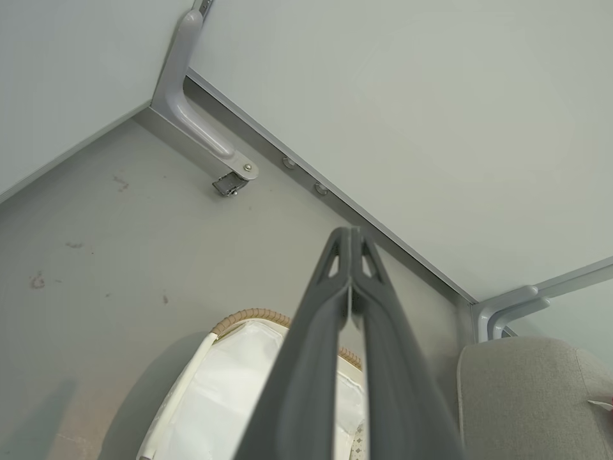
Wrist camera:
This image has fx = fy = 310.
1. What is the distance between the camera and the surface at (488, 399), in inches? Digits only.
20.7
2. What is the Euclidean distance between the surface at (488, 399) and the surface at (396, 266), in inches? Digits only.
15.1
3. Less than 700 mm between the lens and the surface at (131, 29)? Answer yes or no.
yes
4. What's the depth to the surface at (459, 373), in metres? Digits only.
0.606
